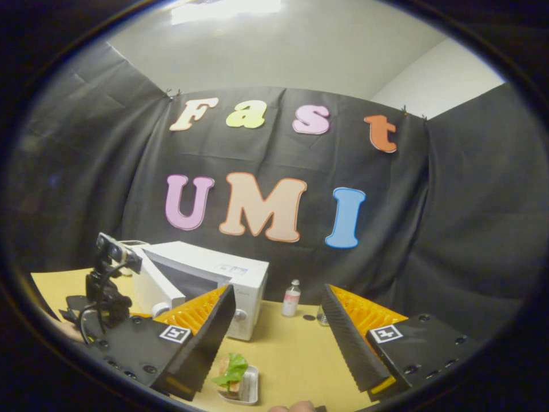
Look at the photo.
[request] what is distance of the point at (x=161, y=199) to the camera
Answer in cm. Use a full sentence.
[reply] Seen from the camera, the point at (x=161, y=199) lies at a depth of 83.0 cm.
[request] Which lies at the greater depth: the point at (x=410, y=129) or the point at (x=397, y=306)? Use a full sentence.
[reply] Of the two, the point at (x=410, y=129) and the point at (x=397, y=306), the farther is the point at (x=410, y=129).
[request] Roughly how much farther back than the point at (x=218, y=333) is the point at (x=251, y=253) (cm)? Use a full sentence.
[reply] The extra depth of the point at (x=251, y=253) over the point at (x=218, y=333) is 69.2 cm.
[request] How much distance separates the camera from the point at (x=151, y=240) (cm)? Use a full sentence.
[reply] The depth of the point at (x=151, y=240) is 78.9 cm.
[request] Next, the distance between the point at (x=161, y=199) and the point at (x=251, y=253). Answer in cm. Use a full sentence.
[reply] distance from the point at (x=161, y=199) to the point at (x=251, y=253) is roughly 56.8 cm
